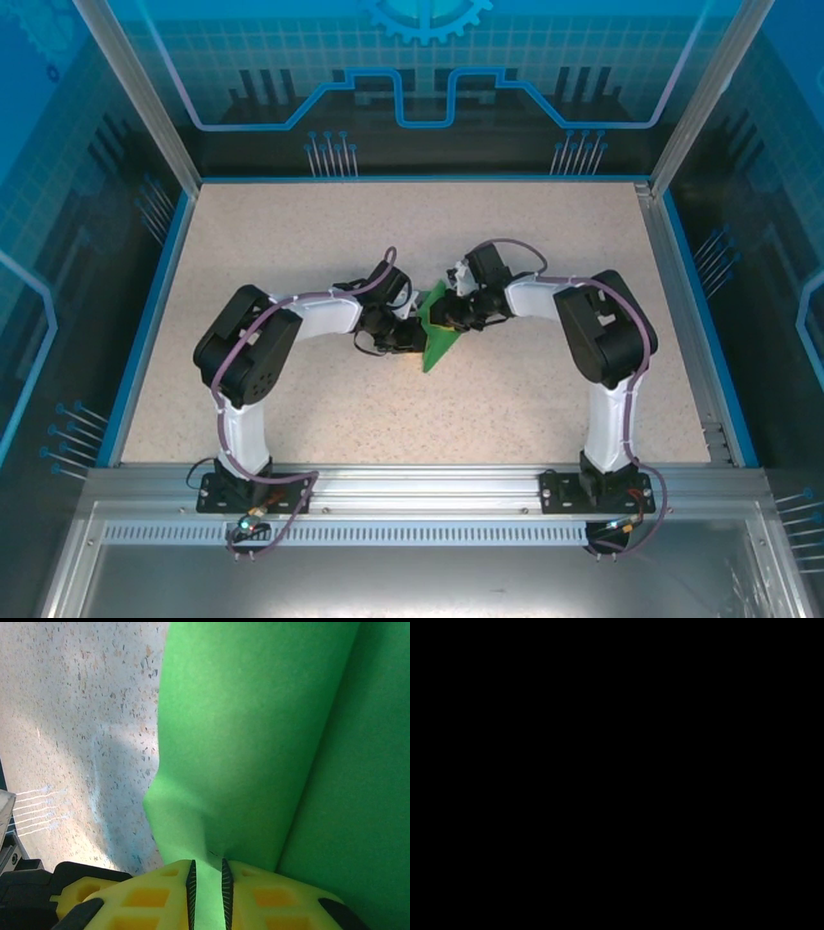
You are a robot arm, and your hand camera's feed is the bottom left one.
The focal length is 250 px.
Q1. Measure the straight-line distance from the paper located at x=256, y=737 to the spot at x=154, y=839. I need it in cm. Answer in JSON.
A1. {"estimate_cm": 8}

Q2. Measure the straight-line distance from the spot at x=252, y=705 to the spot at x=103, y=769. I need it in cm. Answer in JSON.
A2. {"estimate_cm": 12}

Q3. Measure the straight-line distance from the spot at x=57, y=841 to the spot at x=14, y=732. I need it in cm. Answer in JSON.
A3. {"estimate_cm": 17}

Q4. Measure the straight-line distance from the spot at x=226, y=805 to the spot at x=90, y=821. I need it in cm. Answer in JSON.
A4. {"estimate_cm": 15}

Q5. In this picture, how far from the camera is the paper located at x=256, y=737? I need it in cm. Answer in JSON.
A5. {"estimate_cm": 7}

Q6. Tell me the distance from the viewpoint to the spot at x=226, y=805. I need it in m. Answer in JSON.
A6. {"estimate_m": 0.08}

